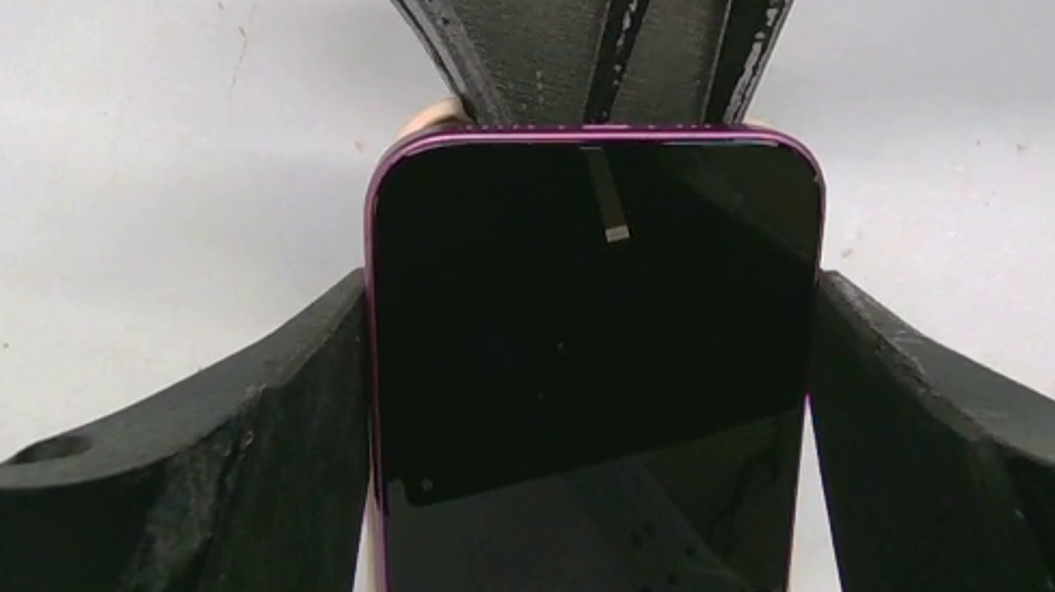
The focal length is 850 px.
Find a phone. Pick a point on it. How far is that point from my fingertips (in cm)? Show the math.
Where the fingertips would meet: at (602, 288), depth ≈ 14.9 cm
Phone: at (593, 290), depth ≈ 13.2 cm
Ahead = object depth − fingertip depth = 13.2 − 14.9 = -1.7 cm
Right of the fingertips ≈ -0.1 cm
Down from the fingertips ≈ -0.2 cm
Distance = √(ahead² + right² + down²) = √((-1.7)² + (-0.1)² + (-0.2)²) = 1.7 cm
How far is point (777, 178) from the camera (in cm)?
13.7
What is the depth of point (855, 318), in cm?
12.0
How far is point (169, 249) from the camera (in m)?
0.337
